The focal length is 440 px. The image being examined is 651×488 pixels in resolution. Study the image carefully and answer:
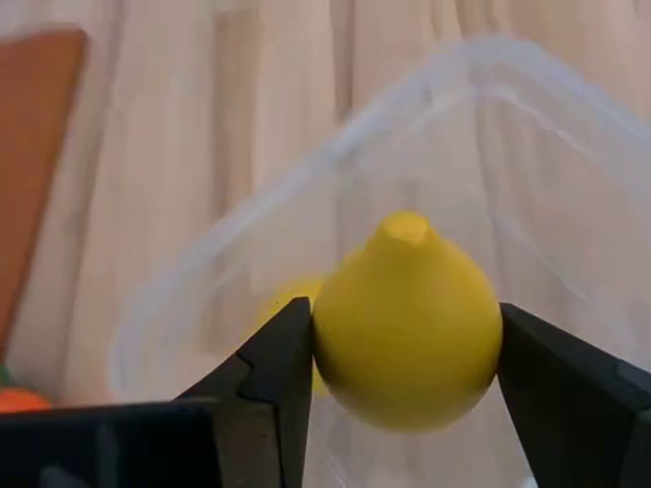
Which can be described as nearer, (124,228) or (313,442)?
(313,442)

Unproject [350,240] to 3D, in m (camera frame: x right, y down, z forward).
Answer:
(0.012, -0.002, 0.203)

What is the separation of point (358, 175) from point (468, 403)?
5.55 inches

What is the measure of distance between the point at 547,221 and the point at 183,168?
182 millimetres

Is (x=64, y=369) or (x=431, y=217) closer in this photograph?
(x=431, y=217)

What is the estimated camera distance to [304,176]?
0.722 ft

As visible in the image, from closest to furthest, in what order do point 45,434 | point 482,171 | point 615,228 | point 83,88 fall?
point 45,434, point 615,228, point 482,171, point 83,88

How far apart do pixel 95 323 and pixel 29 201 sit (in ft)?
0.285

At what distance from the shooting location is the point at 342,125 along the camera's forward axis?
22.5cm

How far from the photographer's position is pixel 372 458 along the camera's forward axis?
0.171 metres

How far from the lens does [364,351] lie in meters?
0.085

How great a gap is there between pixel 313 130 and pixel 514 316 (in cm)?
15.9

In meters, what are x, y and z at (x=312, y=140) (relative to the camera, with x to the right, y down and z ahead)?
(-0.006, -0.053, 0.226)

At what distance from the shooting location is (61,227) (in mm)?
246

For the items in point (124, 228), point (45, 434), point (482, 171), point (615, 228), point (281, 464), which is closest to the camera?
point (45, 434)

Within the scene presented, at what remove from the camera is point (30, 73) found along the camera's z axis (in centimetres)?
28.7

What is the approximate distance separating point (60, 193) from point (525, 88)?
0.252 metres

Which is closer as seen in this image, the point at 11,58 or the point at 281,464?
the point at 281,464

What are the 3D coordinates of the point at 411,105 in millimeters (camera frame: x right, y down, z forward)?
(43, -70, 218)

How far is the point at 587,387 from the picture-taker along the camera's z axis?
0.069 m

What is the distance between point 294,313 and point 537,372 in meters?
0.052

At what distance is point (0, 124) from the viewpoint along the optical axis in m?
0.279

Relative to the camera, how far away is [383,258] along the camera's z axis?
0.081 m
